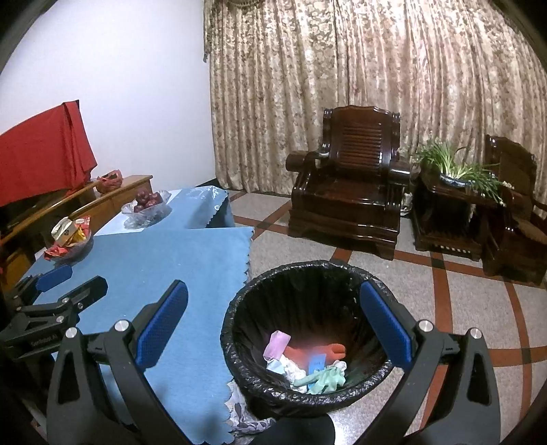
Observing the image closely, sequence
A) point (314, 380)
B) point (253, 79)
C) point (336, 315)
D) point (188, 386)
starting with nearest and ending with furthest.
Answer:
point (188, 386)
point (314, 380)
point (336, 315)
point (253, 79)

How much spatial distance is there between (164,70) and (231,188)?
70.68 inches

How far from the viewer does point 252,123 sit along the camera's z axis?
2225mm

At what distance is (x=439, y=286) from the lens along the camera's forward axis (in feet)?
3.023

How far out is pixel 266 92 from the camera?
6.530 ft

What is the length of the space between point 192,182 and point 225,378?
2489 mm

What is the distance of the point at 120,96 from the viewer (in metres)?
1.313

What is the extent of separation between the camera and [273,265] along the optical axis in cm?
130.2

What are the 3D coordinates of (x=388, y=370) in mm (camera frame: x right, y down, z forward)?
(175, 224, 227)

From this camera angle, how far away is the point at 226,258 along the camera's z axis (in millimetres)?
585

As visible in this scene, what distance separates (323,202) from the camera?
4.439 ft

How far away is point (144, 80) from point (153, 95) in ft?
0.730

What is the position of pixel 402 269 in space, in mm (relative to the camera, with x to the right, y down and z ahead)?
(799, 285, 1114)

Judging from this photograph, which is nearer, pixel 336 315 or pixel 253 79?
pixel 336 315

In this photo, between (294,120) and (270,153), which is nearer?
(294,120)

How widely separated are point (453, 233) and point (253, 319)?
1.627 meters

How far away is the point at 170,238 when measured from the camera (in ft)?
2.252

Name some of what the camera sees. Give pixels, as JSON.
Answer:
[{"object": "round black-lined bin", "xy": [308, 394]}]
